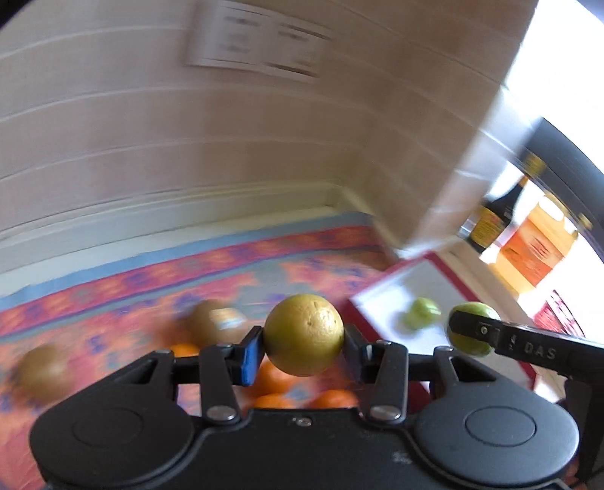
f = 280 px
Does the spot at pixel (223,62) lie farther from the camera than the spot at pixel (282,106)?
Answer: no
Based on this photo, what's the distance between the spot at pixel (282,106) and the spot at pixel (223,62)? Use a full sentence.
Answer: The distance from the spot at pixel (282,106) to the spot at pixel (223,62) is 0.114 meters.
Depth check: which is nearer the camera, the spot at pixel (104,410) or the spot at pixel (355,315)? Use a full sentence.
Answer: Of the spot at pixel (104,410) and the spot at pixel (355,315), the one in front from the camera's view is the spot at pixel (104,410).
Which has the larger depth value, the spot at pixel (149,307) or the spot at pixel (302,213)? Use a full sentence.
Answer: Of the spot at pixel (149,307) and the spot at pixel (302,213), the one farther from the camera is the spot at pixel (302,213).
